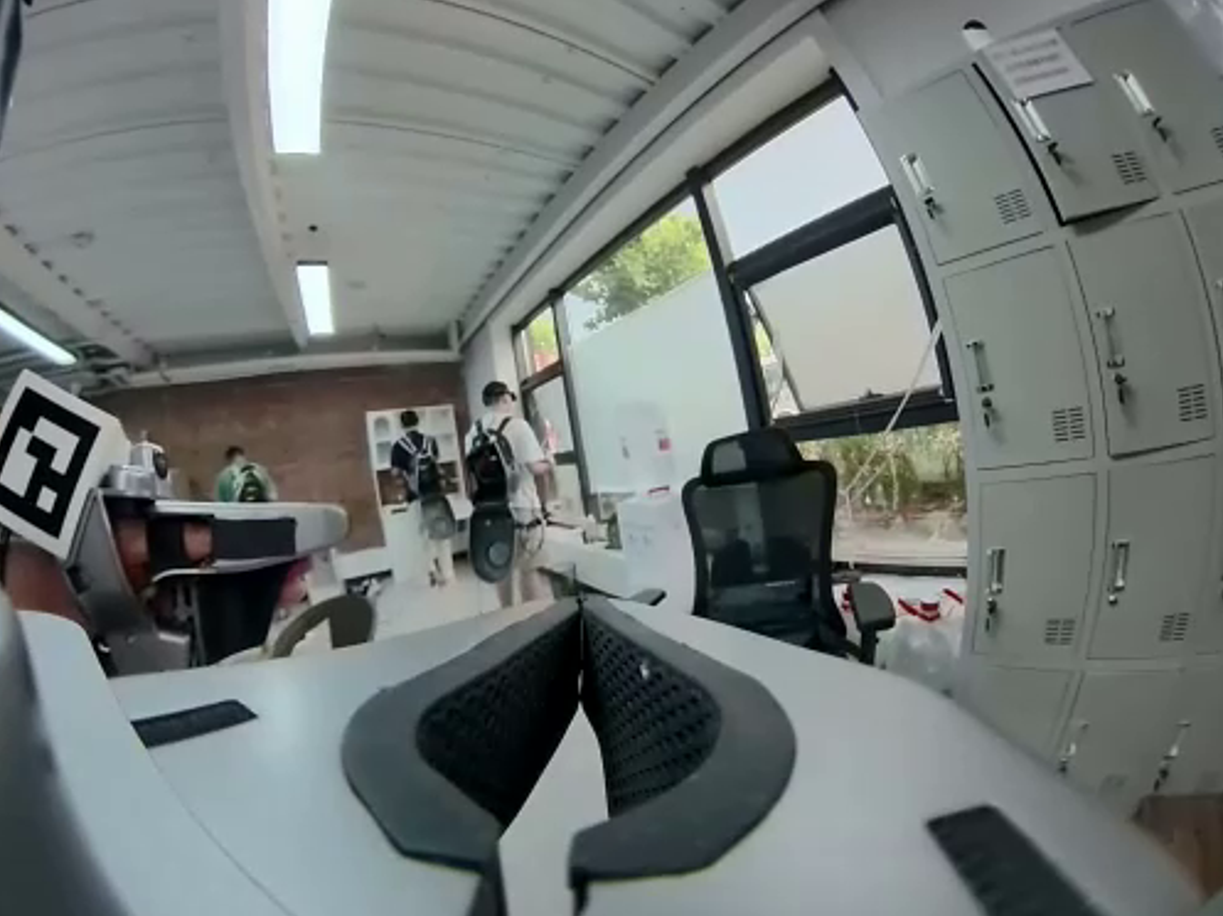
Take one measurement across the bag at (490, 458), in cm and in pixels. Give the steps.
Physical size ≈ 41.1 cm
Edge pixels: (488, 431), (495, 502)
Apparent size = sqrt((495 - 488)^2 + (502 - 431)^2) = 71 px
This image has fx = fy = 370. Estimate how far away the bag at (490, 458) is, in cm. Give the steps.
Depth = focal length * physical size / apparent size = 370 * 41.1 / 71 = 214.2 cm
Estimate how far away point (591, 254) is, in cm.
268.7
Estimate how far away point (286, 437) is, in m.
3.461
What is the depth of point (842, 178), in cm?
124.6
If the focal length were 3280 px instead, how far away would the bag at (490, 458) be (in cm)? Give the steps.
Depth = focal length * physical size / apparent size = 3280 * 41.1 / 71 = 1898.7 cm
